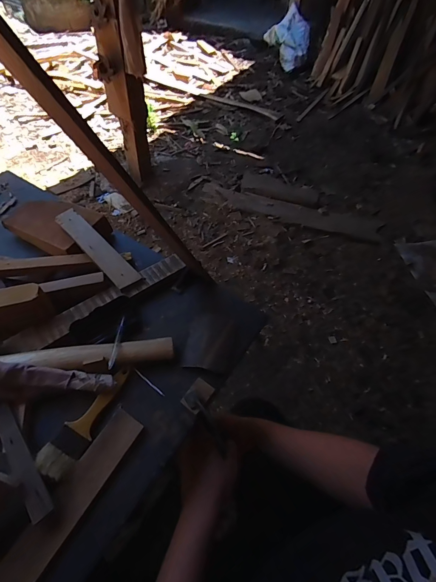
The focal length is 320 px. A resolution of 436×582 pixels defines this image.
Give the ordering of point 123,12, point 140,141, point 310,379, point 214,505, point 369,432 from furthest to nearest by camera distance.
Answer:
point 140,141
point 123,12
point 310,379
point 369,432
point 214,505

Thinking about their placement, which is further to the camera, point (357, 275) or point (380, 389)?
point (357, 275)

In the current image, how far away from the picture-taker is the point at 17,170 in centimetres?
213.9

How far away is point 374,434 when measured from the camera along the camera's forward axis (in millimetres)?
1154

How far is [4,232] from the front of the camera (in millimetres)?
700

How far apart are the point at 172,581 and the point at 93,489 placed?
0.142m

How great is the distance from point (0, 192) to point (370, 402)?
139.4 cm

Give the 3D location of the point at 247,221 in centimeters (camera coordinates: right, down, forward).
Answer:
(17.2, -40.5, 187.2)

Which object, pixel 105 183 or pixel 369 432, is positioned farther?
pixel 105 183

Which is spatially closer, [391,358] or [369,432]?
[369,432]

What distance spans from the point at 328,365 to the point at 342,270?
0.580 m

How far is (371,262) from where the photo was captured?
1701mm

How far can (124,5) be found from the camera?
1398 mm

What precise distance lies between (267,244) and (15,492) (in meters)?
1.544

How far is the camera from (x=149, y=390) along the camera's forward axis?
489 mm

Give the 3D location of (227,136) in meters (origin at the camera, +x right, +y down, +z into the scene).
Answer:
(0.071, -1.201, 2.498)

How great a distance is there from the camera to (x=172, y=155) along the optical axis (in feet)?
7.608

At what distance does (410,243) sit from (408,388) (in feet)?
3.061

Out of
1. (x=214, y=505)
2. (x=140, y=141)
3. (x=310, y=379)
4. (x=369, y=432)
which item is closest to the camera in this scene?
(x=214, y=505)

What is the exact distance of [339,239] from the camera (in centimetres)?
180.5

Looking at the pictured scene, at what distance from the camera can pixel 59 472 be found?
0.407m

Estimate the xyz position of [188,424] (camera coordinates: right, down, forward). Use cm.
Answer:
(-4.3, 19.3, 46.5)

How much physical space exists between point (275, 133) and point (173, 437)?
8.900 ft
